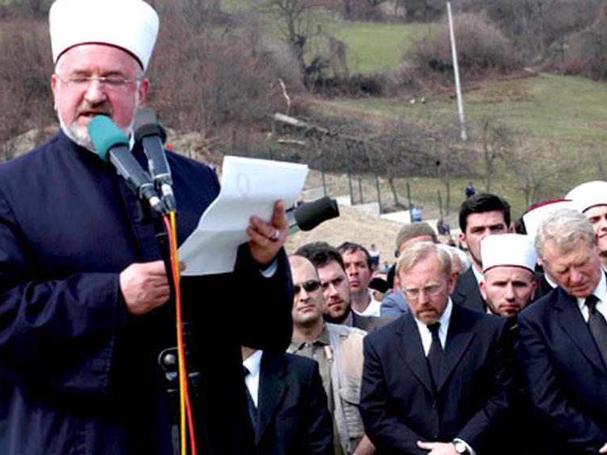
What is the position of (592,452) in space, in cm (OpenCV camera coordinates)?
(144, 112, 569)

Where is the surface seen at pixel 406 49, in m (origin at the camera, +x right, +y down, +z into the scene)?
(6.26, -10.89, 69.87)

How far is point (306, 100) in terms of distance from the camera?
54658 millimetres

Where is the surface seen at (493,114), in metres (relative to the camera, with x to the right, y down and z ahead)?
(9.83, -5.87, 59.18)

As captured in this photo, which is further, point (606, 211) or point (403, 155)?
point (403, 155)

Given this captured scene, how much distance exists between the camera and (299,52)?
64444mm

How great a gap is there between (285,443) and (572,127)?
52.4 metres

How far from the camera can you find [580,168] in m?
45.5

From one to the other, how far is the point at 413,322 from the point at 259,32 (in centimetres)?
5554

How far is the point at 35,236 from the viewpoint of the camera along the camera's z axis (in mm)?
3585

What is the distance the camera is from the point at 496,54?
70.0m

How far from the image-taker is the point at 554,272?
19.6ft

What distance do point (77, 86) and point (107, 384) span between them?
0.97 metres

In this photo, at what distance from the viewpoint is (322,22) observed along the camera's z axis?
76.1 metres

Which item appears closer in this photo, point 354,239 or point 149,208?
point 149,208

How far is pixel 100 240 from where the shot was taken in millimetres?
3626

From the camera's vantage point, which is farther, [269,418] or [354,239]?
[354,239]

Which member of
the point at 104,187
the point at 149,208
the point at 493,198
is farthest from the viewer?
the point at 493,198

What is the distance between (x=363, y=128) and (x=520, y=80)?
21.0m

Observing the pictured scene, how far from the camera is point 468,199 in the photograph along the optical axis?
27.1 feet

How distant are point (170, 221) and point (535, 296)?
4344 mm

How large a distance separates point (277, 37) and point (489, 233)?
58640 mm

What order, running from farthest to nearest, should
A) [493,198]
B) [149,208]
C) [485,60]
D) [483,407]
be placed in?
[485,60], [493,198], [483,407], [149,208]
